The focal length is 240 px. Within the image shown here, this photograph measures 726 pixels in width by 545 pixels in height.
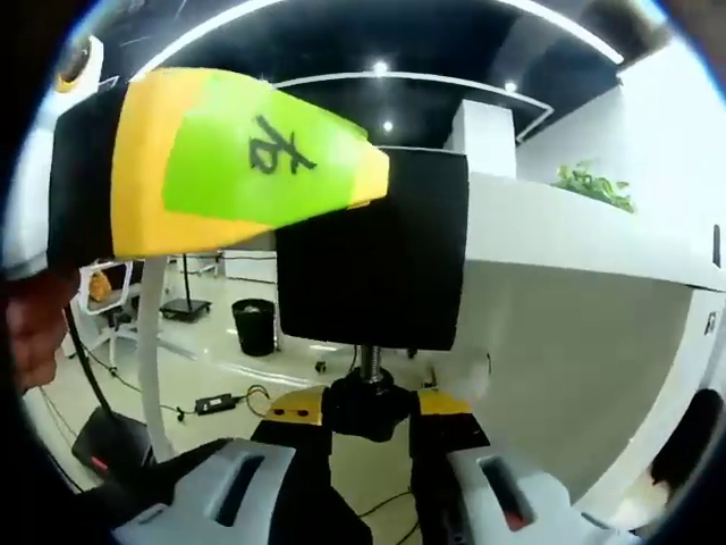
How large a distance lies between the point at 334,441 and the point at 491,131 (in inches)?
140.60

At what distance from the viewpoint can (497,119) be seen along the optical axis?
2492mm

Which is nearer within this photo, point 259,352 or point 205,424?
point 205,424

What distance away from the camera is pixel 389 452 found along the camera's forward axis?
2.218 ft

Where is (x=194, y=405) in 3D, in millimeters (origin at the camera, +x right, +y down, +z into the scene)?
(-788, 588, 709)

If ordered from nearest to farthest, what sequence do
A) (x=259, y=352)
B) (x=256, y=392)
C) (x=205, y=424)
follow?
(x=205, y=424)
(x=256, y=392)
(x=259, y=352)

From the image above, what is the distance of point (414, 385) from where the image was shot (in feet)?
3.58

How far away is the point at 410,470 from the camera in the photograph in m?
0.59

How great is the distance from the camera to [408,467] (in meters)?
0.60

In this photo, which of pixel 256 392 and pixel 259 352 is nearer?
pixel 256 392

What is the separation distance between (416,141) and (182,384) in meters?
5.17

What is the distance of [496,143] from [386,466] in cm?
347.8

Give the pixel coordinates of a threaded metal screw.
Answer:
(368, 360)

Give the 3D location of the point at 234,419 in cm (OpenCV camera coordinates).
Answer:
(-56.3, 59.5, 71.3)

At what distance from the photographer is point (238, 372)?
1.04m

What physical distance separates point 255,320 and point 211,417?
61.9 cm

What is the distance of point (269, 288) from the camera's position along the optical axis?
2.63 meters

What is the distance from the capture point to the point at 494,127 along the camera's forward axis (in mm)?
2524
